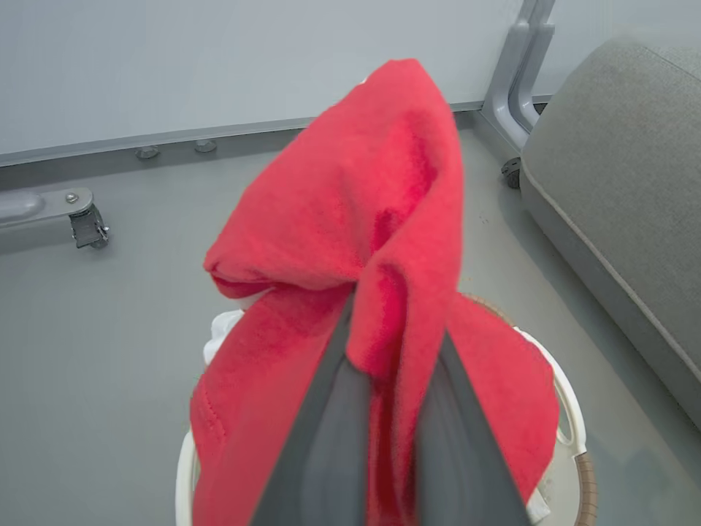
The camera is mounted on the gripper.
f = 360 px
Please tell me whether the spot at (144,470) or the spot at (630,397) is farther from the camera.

the spot at (630,397)

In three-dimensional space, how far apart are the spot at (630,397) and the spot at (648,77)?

~40.0 centimetres

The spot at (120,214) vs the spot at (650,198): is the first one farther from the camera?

yes

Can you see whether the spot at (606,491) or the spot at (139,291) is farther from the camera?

the spot at (139,291)

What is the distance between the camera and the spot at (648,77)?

~34.4 centimetres

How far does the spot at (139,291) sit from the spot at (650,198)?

~63.6 centimetres

